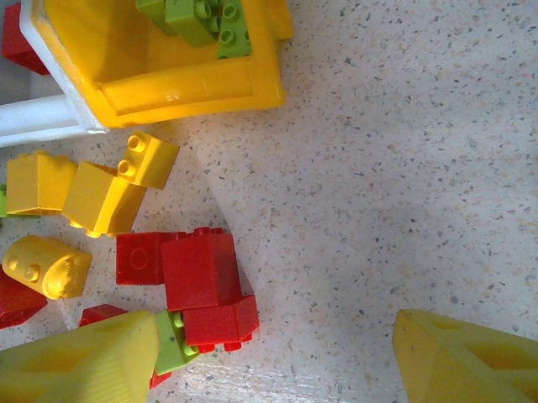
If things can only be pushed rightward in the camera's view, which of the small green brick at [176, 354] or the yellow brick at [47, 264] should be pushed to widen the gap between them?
the small green brick
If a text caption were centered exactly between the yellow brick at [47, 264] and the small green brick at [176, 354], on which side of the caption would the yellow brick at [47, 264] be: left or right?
left
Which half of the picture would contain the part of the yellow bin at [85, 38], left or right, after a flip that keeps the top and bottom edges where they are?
right
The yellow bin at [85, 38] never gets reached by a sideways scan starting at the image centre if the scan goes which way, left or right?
right
